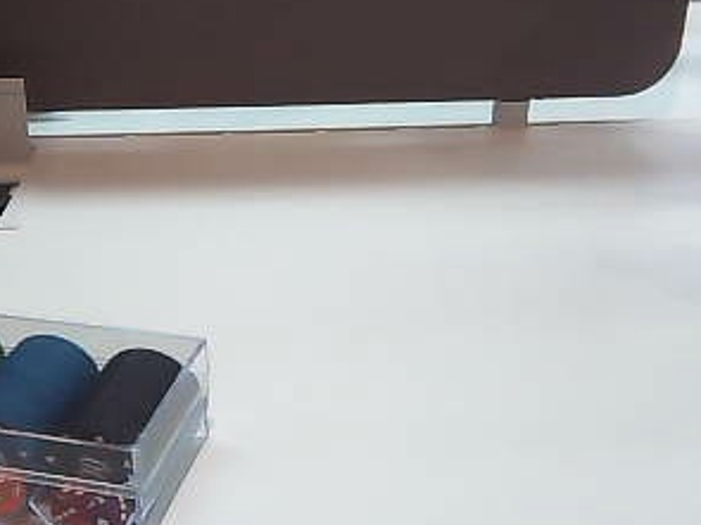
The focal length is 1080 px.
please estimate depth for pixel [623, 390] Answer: 45.4cm.
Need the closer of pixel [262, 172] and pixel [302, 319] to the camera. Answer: Pixel [302, 319].
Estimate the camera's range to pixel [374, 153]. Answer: 70.6cm.
